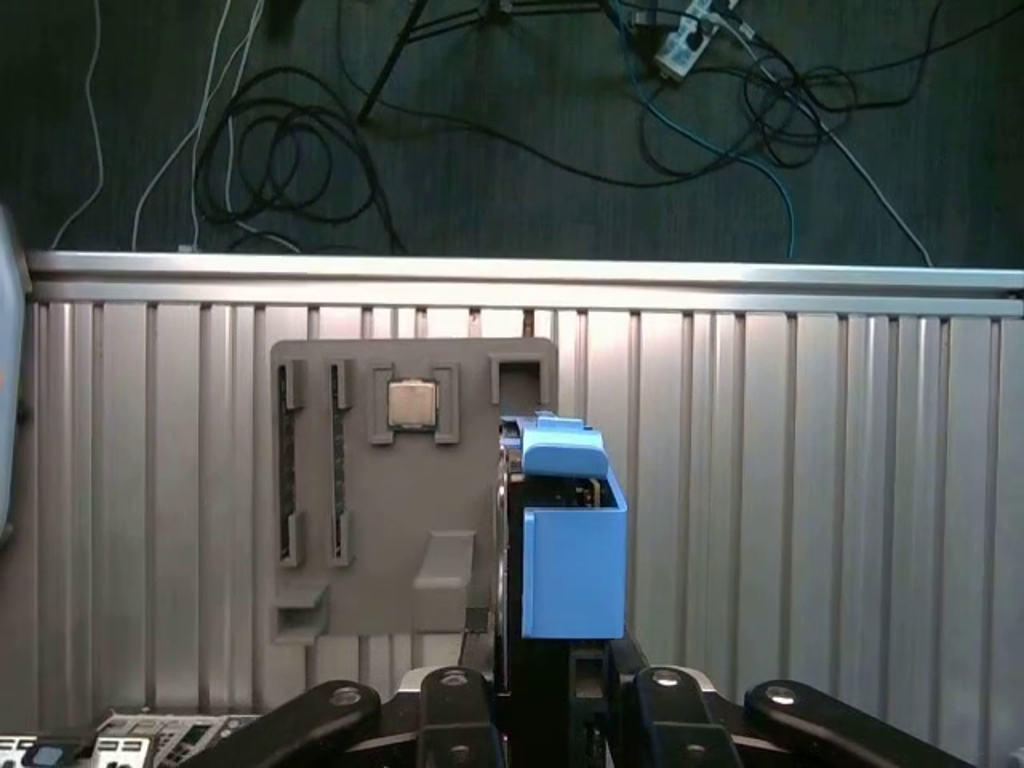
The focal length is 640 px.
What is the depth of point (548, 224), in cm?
132.1
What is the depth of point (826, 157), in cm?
132.8
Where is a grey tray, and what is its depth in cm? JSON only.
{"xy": [360, 527], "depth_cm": 46.3}
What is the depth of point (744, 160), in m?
1.33
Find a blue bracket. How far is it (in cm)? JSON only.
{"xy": [572, 551], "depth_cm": 11.4}
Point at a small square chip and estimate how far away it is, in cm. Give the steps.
Pixel: (415, 404)
Endpoints: (412, 380), (412, 429)
Span in the image = 429 − 380 = 49 px
Actual span ≈ 3.5 cm
Distance from the camera = focal length × actual span / span in the image = 640 × 3.5 / 49 = 45.7 cm
